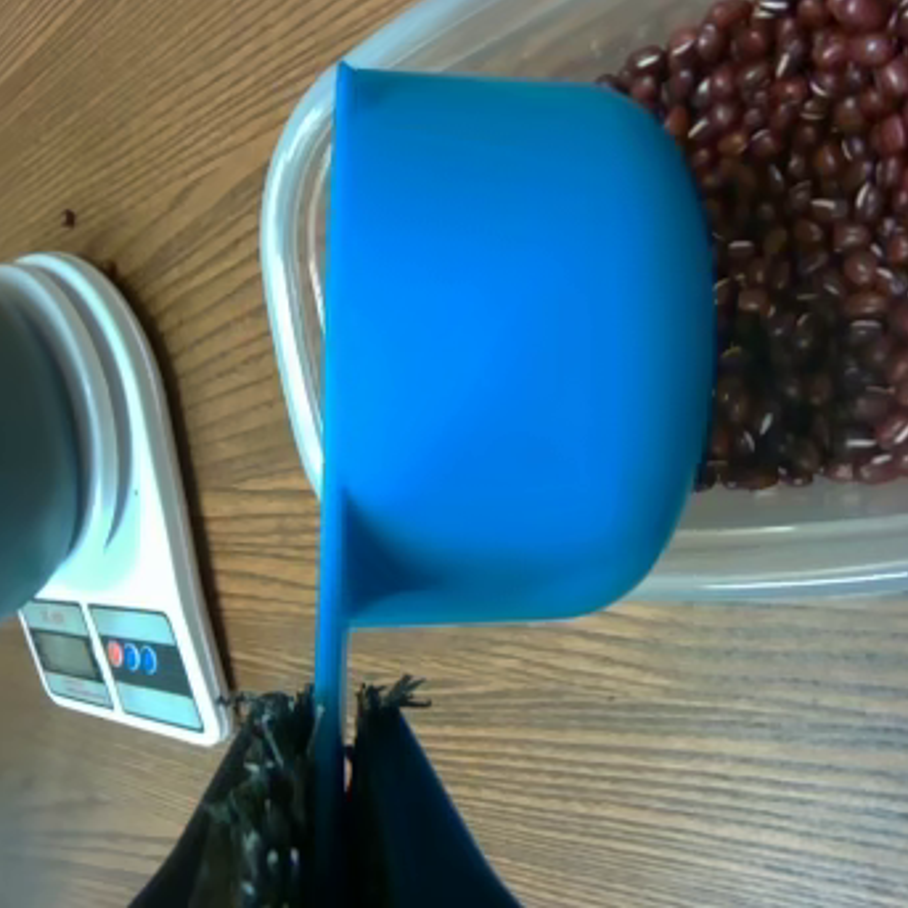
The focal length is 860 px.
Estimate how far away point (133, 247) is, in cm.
36.5
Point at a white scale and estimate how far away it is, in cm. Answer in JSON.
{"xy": [112, 620], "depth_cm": 38.5}
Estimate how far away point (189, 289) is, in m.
0.343
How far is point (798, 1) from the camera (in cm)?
14.8
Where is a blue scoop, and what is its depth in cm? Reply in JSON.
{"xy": [520, 353], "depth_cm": 9.6}
